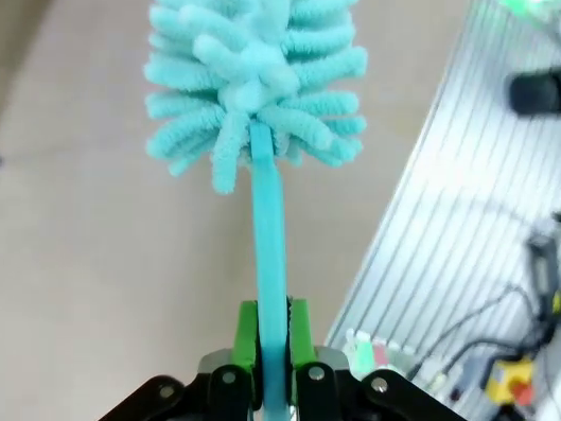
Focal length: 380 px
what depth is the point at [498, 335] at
Looks like 591 millimeters.

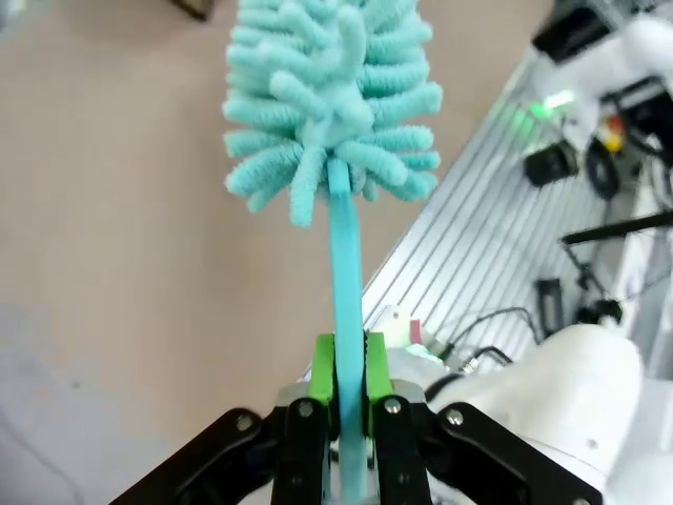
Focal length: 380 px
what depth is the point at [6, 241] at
Looks like 312 millimeters.

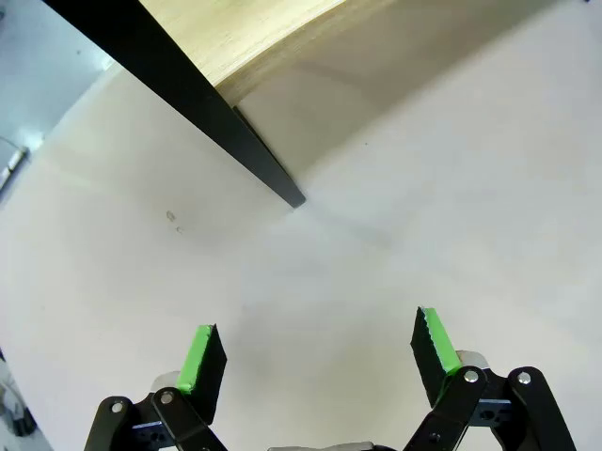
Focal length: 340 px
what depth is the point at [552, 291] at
Looks like 211 millimeters.

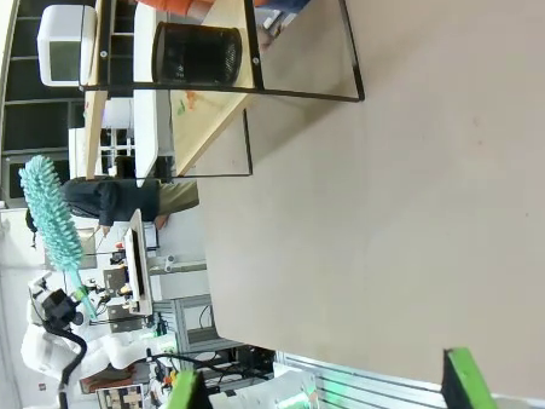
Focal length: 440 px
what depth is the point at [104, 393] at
Looks like 2905 millimeters.

